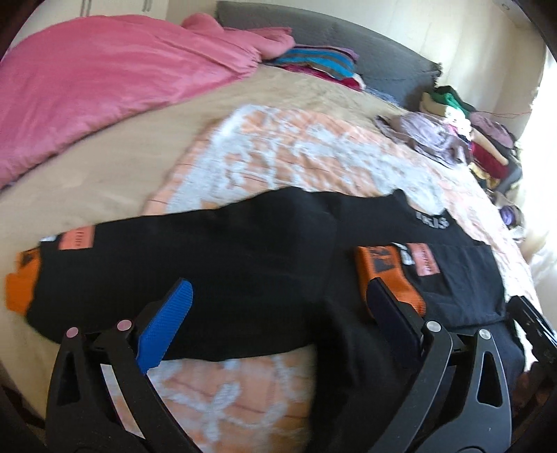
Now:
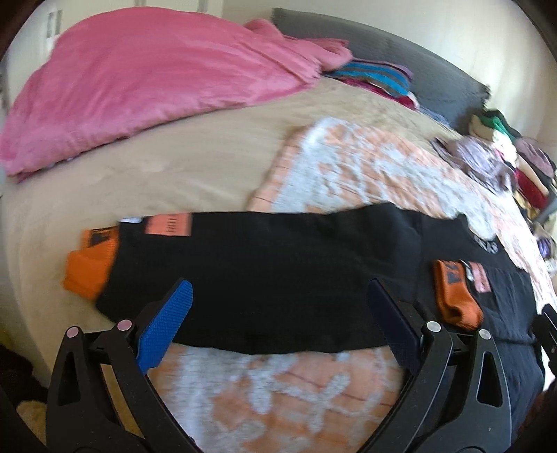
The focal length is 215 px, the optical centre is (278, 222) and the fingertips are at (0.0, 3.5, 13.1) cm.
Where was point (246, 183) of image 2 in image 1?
[148, 186]
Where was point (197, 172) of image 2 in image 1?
[108, 182]
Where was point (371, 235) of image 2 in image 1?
[267, 227]
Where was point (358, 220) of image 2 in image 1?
[251, 211]
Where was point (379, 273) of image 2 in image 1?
[275, 270]
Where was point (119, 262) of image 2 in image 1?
[41, 279]
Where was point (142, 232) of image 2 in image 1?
[56, 248]
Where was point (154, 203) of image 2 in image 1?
[69, 219]
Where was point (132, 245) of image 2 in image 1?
[50, 262]
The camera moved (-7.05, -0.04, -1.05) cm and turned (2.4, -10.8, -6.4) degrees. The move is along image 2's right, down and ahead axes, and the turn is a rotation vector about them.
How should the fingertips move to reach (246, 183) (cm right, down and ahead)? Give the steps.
Match in image 1: (148, 186)
Lens distortion: too large to triangulate
Depth by eye ≈ 26.6 cm
Right of the camera = (x - centre x) × depth / focal length = (246 - 278) × 26.6 / 215 = -4.0 cm
Down from the camera = (y - centre y) × depth / focal length = (183 - 222) × 26.6 / 215 = -4.8 cm
From the fingertips = (right, down, depth) - fingertips = (-4.0, -4.8, 26.6) - (0.0, 3.5, 13.1) = (-4.0, -8.3, 13.5) cm
Is that point where the fingertips would close? no
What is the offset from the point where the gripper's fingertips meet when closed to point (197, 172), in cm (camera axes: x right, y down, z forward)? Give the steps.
Match in image 1: (108, 182)
Lens distortion: too large to triangulate
Depth by eye ≈ 27.4 cm
Right of the camera ≈ -11.0 cm
Down from the camera ≈ -6.7 cm
From the fingertips = (right, down, depth) - fingertips = (-11.0, -6.7, 27.4) - (0.0, 3.5, 13.1) = (-11.0, -10.2, 14.3) cm
Is that point where the fingertips would close? no
